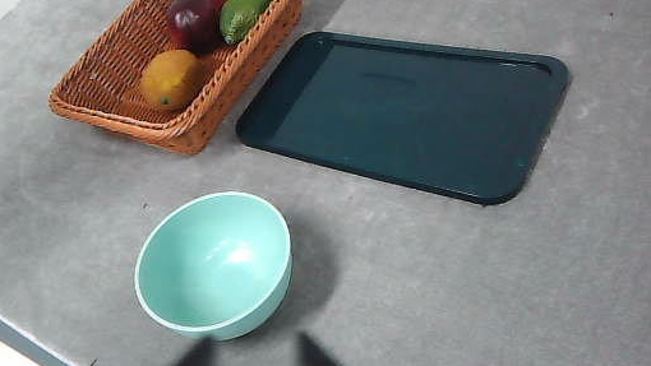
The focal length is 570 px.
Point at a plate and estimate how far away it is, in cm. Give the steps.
Location: (402, 114)
Edge pixels: (274, 72), (545, 138)
Apparent span = sqrt((545 - 274)^2 + (138 - 72)^2) = 279 px
True span: about 26.8 cm
Depth = focal length * true span / apparent span = 570 * 26.8 / 279 = 54.8 cm
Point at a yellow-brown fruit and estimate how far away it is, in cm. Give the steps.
Location: (170, 79)
Edge pixels: (152, 107), (189, 52)
Apparent span = sqrt((189 - 152)^2 + (107 - 52)^2) = 66 px
True span: about 6.6 cm
Depth = focal length * true span / apparent span = 570 * 6.6 / 66 = 57.0 cm
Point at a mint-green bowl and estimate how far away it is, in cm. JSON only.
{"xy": [216, 263], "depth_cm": 46.5}
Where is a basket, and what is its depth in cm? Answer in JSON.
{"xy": [109, 89], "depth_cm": 63.5}
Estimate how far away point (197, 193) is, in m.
0.538
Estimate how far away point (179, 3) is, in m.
0.611
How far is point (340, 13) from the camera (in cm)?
63.4
